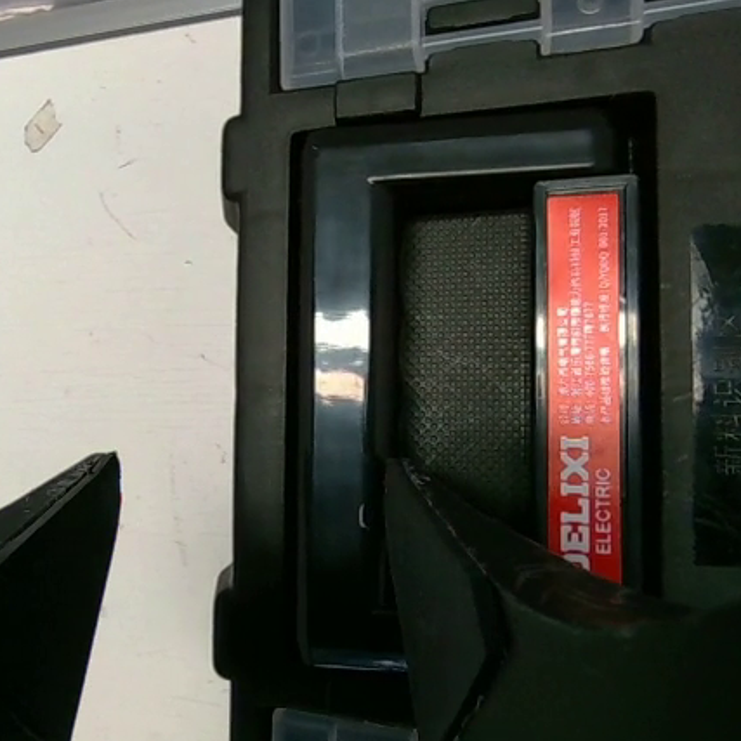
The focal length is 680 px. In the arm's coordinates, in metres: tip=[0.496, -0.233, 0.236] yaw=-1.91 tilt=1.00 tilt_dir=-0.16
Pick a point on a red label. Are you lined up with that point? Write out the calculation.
Red label: at (585, 389)
Where the gripper would land, going straight down: (269, 470)
Offset right in the image ≈ 0.070 m
Offset up in the image ≈ 0.017 m
Image right, in the arm's axes = (cos(yaw), sin(yaw)) = (cos(-1.91), sin(-1.91)) = (-0.333, -0.943)
Image up, in the arm's axes = (-sin(yaw), cos(yaw)) = (0.943, -0.333)
Move = offset right × image right + offset up × image up = 0.070 × (-0.333, -0.943) + 0.017 × (0.943, -0.333) = (-0.007, -0.072) m
Target = tip + move = (0.496, -0.233) + (-0.007, -0.072) = (0.489, -0.305) m
Distance to move = √((-0.007)² + (-0.072)²) = 0.072 m
Lined up (within 0.02 m)? 0.072 ≥ 0.02, so no
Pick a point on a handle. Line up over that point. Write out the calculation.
Handle: at (339, 389)
Where the gripper would land, going straight down: (269, 470)
Offset right in the image ≈ 0.018 m
Offset up in the image ≈ 0.019 m
Image right, in the arm's axes = (cos(yaw), sin(yaw)) = (cos(-1.91), sin(-1.91)) = (-0.333, -0.943)
Image up, in the arm's axes = (-sin(yaw), cos(yaw)) = (0.943, -0.333)
Move = offset right × image right + offset up × image up = 0.018 × (-0.333, -0.943) + 0.019 × (0.943, -0.333) = (0.012, -0.023) m
Target = tip + move = (0.496, -0.233) + (0.012, -0.023) = (0.508, -0.256) m
Distance to move = √(0.012² + (-0.023)²) = 0.026 m
Lined up before the move (within 0.02 m)? 0.026 ≥ 0.02, so no
